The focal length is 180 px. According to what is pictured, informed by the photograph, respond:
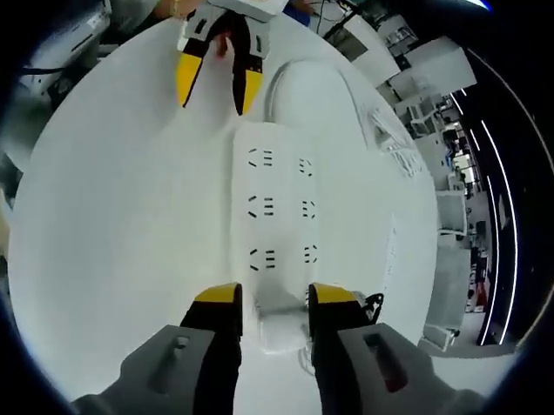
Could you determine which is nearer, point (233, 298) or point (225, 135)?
point (233, 298)

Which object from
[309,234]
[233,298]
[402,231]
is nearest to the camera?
[233,298]

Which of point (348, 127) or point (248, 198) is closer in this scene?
point (248, 198)

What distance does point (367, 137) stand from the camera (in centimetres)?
33.8

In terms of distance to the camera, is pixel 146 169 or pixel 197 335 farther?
pixel 146 169

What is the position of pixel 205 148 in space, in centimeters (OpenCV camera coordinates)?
(-7.3, -6.0, 17.1)

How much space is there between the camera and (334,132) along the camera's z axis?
0.282 m

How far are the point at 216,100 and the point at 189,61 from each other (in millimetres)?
82

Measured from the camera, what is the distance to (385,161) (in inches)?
14.44

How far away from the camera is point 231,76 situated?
7.75 inches

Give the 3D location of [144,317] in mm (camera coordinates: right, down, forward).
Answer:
(-123, 103, 114)

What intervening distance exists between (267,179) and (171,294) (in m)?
0.141

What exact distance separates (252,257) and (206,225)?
5.3 cm

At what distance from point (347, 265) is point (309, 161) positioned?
16.3 centimetres

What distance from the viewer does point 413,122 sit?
209.5cm

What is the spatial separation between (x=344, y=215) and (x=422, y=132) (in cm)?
316.3

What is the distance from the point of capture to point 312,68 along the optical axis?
0.295 metres

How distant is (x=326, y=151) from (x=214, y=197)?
0.178 m

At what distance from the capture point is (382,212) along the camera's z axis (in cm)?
32.3

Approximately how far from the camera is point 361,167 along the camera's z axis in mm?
304

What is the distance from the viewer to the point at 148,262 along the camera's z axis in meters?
0.129

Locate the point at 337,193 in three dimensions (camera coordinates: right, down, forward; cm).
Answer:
(8.9, -2.0, 26.0)

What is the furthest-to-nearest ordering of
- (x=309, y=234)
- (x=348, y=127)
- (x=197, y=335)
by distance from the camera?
(x=348, y=127) → (x=309, y=234) → (x=197, y=335)
